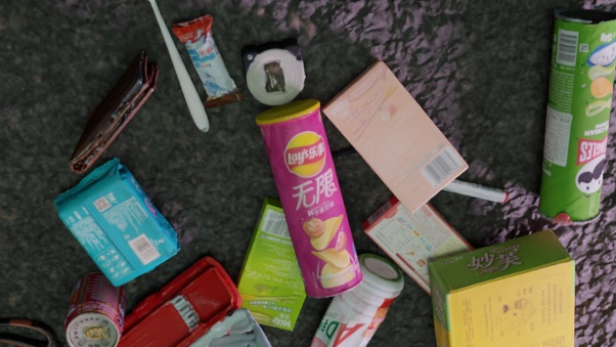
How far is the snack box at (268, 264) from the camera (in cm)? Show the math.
Edge pixels: (277, 200), (243, 306)
True size ≈ 13.4 cm
Size in pixels = sqrt((277 - 243)^2 + (306 - 200)^2) = 111 px
Focal length ≈ 940 px
Distance = focal length * true size / size in pixels = 940 * 13.4 / 111 = 113.5 cm
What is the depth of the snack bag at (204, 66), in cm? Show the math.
Edge pixels: (190, 20), (222, 105)
True size ≈ 9.7 cm
Size in pixels = sqrt((222 - 190)^2 + (105 - 20)^2) = 91 px
Distance = focal length * true size / size in pixels = 940 * 9.7 / 91 = 100.2 cm
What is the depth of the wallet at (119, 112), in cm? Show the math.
Edge pixels: (154, 61), (70, 169)
True size ≈ 14.3 cm
Size in pixels = sqrt((154 - 70)^2 + (169 - 61)^2) = 137 px
Distance = focal length * true size / size in pixels = 940 * 14.3 / 137 = 98.1 cm
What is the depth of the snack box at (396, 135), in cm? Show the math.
Edge pixels: (350, 84), (441, 190)
True size ≈ 15.5 cm
Size in pixels = sqrt((441 - 350)^2 + (190 - 84)^2) = 140 px
Distance = focal length * true size / size in pixels = 940 * 15.5 / 140 = 104.1 cm
